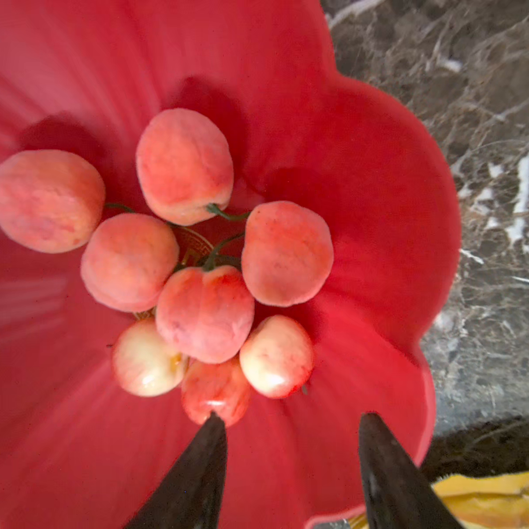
Input: Is the red scalloped bowl near (8, 413) within 400 mm of the gripper's fingertips by straight-line distance? Answer in JSON.
Output: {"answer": true}
Input: Can you say whether the gold emblem near (193, 243) must move left to come in line with the gripper, which is not moving? Answer in JSON.
Output: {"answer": false}
Input: Which vertical direction in the frame gets the gold emblem near (193, 243) over to the red scalloped bowl near (8, 413)? Answer in JSON.
Output: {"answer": "down"}
